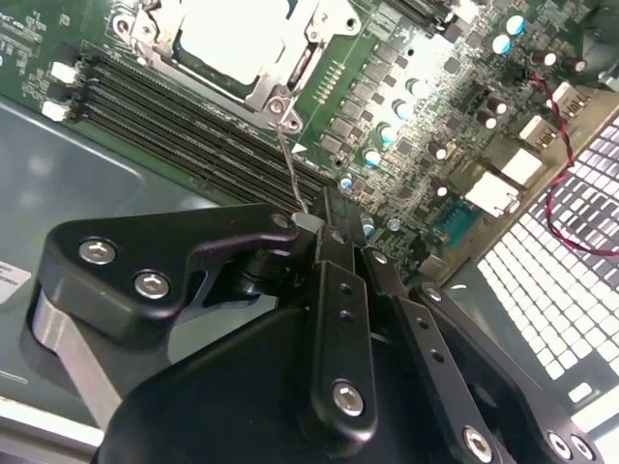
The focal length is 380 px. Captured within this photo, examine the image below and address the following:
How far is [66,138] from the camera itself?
20.4 centimetres

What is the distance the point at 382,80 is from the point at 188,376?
176mm

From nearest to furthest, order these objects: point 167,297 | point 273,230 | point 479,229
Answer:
point 167,297
point 273,230
point 479,229

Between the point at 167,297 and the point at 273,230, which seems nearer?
the point at 167,297

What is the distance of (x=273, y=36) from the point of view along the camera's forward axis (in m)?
0.181

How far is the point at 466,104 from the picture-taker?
0.659 ft

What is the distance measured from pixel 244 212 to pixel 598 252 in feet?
0.445

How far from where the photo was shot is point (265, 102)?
0.197 meters

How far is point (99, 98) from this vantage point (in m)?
0.198

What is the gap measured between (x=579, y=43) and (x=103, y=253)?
0.229 m

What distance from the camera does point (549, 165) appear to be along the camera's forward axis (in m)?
0.187

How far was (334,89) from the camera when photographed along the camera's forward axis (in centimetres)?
19.9

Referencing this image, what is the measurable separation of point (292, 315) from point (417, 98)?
15.0cm

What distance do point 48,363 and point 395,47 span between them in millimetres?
189

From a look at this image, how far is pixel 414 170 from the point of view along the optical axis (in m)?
0.219

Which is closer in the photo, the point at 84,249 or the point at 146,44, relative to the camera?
the point at 84,249

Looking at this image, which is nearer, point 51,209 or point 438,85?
point 438,85

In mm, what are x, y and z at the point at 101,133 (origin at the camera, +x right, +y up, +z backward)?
(-114, 53, -209)

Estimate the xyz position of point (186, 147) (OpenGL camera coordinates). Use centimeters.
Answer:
(-6.8, 4.6, -21.2)

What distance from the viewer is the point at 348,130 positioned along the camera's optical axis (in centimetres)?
20.2

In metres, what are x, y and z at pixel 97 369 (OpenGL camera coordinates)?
(-0.035, -0.023, -0.063)

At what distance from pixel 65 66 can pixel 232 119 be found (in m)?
0.081

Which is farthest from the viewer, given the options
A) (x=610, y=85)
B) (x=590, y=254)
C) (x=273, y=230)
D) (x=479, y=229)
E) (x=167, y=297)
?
(x=479, y=229)
